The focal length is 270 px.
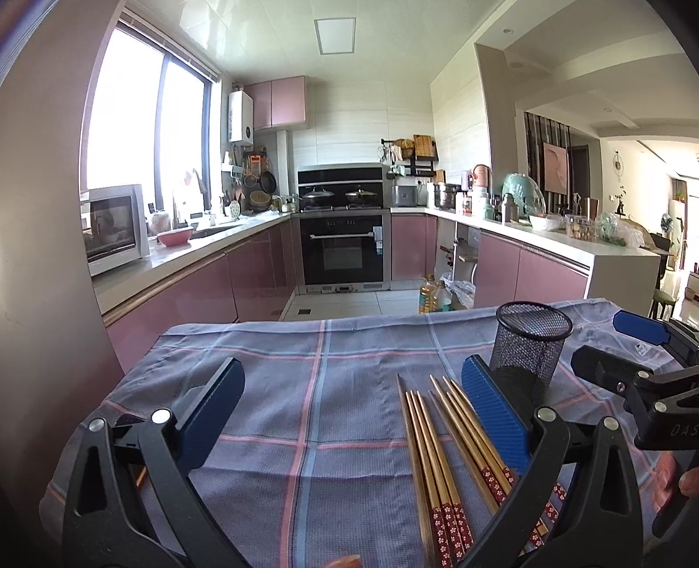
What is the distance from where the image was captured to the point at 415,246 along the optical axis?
8.240 ft

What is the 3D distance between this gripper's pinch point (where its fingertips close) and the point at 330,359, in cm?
23.5

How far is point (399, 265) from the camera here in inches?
101.41

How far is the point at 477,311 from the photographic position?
0.440 metres

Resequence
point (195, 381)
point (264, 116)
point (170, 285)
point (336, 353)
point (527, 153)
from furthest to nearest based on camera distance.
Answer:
point (527, 153), point (264, 116), point (170, 285), point (336, 353), point (195, 381)

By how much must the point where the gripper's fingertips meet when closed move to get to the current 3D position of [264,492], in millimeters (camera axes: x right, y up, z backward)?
(-71, -135, -29)

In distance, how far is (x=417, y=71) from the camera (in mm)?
2120

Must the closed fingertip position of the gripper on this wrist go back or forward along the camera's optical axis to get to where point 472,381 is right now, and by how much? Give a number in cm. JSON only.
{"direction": "back", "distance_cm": 2.9}

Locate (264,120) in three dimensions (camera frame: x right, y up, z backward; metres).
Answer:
(-0.912, 1.684, -2.334)

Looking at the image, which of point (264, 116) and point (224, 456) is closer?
point (224, 456)

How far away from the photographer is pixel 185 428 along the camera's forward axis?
6.2cm

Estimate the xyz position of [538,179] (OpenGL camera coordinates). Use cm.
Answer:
(255.5, 140.5, -283.2)

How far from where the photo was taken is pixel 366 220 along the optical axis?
241.7 centimetres

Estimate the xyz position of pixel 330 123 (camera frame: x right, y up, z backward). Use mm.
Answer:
(-234, 1766, -2614)

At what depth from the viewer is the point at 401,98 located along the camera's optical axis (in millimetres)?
2515

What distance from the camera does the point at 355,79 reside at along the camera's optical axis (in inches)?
93.77

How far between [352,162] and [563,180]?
3031 millimetres

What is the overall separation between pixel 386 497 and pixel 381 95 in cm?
328.5

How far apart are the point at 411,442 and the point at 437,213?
204.5cm

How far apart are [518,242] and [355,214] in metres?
1.632

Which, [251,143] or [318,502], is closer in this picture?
[318,502]

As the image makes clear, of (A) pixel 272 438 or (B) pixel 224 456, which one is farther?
(A) pixel 272 438

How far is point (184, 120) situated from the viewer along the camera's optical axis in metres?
1.553

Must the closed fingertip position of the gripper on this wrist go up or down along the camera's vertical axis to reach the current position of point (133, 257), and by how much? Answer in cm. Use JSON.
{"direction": "up", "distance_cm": 11.5}

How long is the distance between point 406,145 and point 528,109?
1.938 metres

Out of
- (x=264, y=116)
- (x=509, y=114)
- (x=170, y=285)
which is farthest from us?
(x=264, y=116)

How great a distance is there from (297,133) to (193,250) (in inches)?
94.56
